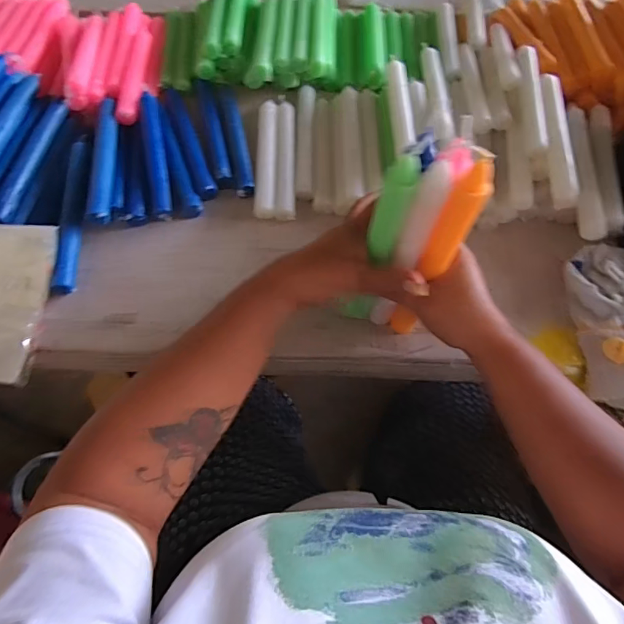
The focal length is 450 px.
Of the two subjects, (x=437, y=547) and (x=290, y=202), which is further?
(x=290, y=202)

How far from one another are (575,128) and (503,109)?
83 mm

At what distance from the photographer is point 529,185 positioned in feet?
1.544

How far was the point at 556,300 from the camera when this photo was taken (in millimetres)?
465

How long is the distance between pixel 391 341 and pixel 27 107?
513mm

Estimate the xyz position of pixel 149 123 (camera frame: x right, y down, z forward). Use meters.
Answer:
(-0.200, -0.234, 0.538)

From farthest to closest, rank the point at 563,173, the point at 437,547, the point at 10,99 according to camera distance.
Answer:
the point at 10,99, the point at 563,173, the point at 437,547

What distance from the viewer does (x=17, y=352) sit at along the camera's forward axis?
1.390ft

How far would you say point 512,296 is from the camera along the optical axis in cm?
46.7

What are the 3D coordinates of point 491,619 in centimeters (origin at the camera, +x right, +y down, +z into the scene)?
(8.4, 14.3, 22.6)

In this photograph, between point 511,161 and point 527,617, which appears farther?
point 511,161

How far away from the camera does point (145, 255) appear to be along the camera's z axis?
0.484 meters

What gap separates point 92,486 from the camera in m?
0.292

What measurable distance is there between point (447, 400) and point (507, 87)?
1.333 feet

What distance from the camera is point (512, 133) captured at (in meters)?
0.513

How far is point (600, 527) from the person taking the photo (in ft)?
1.086

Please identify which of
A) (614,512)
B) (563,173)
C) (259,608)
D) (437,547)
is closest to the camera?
(259,608)

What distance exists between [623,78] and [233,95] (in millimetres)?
494

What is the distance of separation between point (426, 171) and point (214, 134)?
354mm

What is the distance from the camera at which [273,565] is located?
25.0 centimetres

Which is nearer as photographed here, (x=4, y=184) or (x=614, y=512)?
(x=614, y=512)

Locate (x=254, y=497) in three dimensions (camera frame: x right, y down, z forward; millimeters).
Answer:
(-64, 203, 517)

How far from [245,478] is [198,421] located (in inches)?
9.21
